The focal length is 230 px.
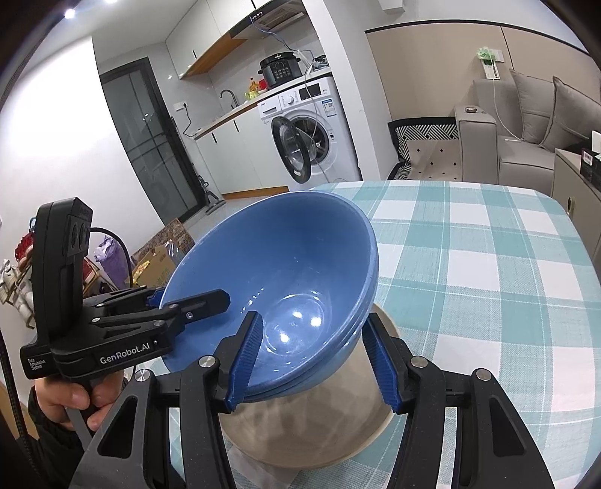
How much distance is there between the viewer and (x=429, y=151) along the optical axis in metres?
1.477

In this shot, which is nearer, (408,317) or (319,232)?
(319,232)

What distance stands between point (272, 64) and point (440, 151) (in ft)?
4.528

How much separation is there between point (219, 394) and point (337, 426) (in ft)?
0.485

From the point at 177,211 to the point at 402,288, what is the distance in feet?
8.428

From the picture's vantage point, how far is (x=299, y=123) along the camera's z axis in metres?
1.312

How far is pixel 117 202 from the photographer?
119.1cm

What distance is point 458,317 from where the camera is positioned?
0.217 meters

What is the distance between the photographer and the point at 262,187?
6.934 ft

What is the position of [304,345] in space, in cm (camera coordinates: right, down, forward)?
(-0.5, 6.6, 17.0)

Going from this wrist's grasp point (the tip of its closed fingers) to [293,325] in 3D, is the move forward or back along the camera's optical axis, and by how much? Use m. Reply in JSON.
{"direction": "forward", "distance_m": 0.058}

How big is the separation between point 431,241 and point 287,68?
1579 mm

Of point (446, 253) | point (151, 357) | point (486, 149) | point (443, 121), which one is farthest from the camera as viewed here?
point (443, 121)

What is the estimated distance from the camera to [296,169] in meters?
1.484

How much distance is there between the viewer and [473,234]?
0.999 feet

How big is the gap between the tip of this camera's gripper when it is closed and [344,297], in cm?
4.4

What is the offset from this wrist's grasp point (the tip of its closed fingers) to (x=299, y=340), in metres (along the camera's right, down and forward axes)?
(-0.011, 0.026, 0.045)

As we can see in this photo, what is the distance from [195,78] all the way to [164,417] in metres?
3.137

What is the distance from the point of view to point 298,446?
15.4 cm

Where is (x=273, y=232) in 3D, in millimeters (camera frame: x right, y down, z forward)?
(-36, -26, 214)

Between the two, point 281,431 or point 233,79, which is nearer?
point 281,431

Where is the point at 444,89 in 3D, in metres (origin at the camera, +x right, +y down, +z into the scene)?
(0.934, -1.196, 1.069)

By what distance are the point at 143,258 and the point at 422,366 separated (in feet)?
5.345

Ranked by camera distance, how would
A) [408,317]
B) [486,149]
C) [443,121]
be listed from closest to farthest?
[408,317] < [486,149] < [443,121]

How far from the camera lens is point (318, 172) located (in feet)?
4.993

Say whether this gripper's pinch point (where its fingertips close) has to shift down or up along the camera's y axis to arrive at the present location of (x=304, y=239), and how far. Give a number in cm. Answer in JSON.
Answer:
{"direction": "up", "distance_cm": 5.5}
